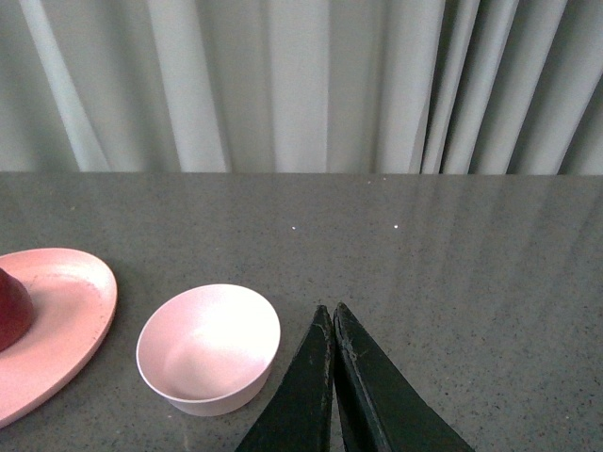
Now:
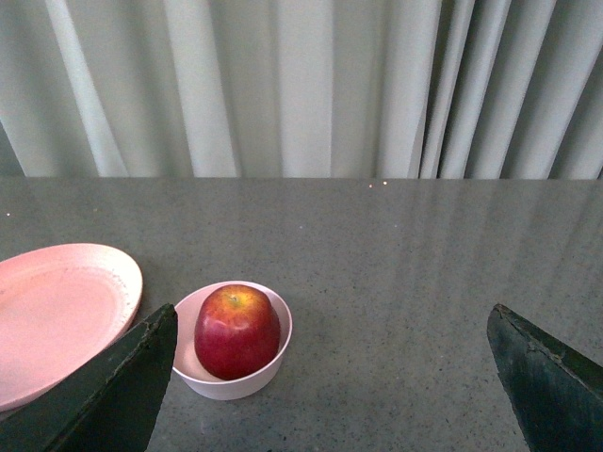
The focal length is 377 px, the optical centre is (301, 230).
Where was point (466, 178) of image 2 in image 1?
[471, 173]
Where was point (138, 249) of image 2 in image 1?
[116, 252]
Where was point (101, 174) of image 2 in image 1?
[81, 169]
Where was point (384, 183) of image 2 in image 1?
[384, 178]
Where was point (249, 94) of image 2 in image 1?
[238, 83]
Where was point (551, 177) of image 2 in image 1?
[561, 173]
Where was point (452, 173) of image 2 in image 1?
[456, 168]
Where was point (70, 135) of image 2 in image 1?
[47, 127]
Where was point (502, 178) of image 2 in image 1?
[509, 173]
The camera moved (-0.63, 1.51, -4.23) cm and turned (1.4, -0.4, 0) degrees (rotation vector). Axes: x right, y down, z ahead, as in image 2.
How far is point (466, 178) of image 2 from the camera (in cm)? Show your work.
In image 1: (471, 173)
Lens distortion: small
Without the rotation = (471, 173) rotated by (-1.4, 0.4, 0) degrees = (474, 182)
Disparity in x = 474 - 466 = 8 px, too small to triangulate
Estimated depth ≈ 73.1 cm
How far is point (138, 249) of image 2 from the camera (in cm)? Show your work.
In image 1: (116, 252)
Lens distortion: small
Without the rotation = (116, 252) rotated by (-1.4, 0.4, 0) degrees = (119, 261)
Disparity in x = 119 - 138 = -19 px
Pixels from centre = 119 - 301 = -182 px
Depth = (focal length × move right - pixels from centre × move ahead) / disparity = (377 × (-0.63) - (-182) × (-4.23)) / (-19) = (-237.51 - 769.86) / (-19) = -1007.37 / (-19) = 53.0 cm
